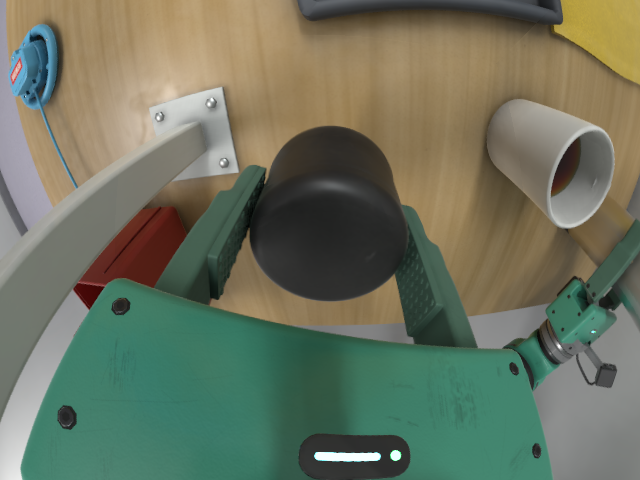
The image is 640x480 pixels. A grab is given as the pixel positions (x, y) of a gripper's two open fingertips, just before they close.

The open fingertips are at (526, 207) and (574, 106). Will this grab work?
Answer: Yes

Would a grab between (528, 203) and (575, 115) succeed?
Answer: Yes

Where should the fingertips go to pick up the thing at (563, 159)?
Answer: [[534, 211], [580, 112]]

